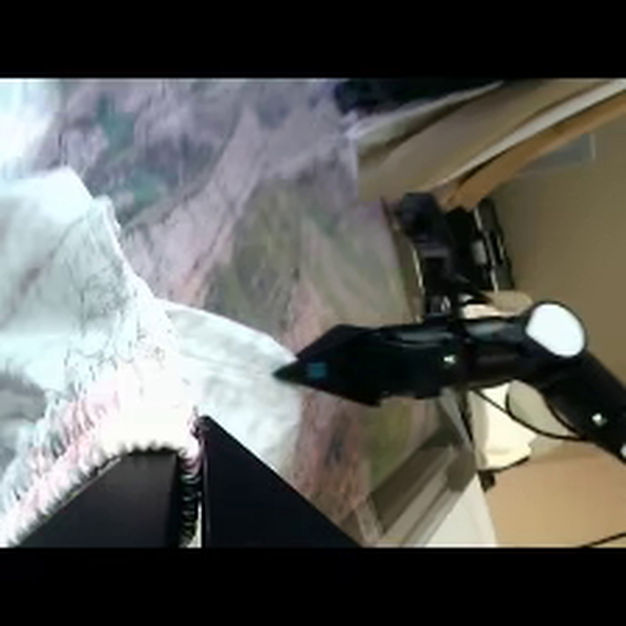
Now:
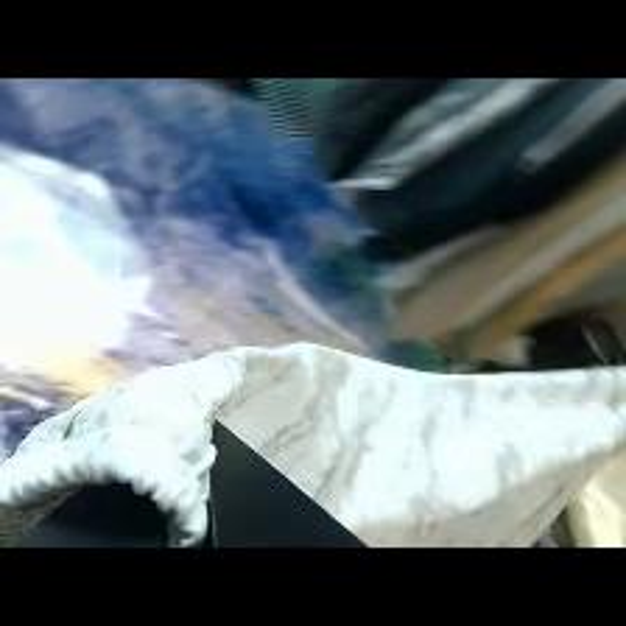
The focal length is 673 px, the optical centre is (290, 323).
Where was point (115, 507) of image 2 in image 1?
on the gripper
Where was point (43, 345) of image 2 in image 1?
[23, 172]
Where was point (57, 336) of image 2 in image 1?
[38, 163]
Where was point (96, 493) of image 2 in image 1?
on the gripper
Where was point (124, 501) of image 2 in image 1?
on the gripper
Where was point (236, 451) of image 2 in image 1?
on the gripper
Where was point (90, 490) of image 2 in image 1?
on the gripper
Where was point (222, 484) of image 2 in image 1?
on the gripper
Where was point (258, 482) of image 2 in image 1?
on the gripper
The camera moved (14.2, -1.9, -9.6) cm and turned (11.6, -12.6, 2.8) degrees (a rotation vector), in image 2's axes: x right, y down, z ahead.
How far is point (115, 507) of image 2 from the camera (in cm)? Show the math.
Same point in image 1: it moves with the camera, so can't triangulate
Depth ≈ 11.0 cm
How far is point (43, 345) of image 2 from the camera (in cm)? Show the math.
Same point in image 1: (23, 172)
Lens distortion: small
Without the rotation = (23, 172) rotated by (-11.6, 12.6, -2.8) degrees = (184, 324)
Parallax in x = 184 − 43 = 141 px
Pixels from centre = 184 − 290 = -106 px
Depth = (focal length × move right − pixels from centre × move ahead) ÷ parallax = (673 × 14.2 − (-106) × (-9.6)) ÷ 141 = (9556.6 − 1017.6) ÷ 141 = 8539 ÷ 141 = 60.6 cm
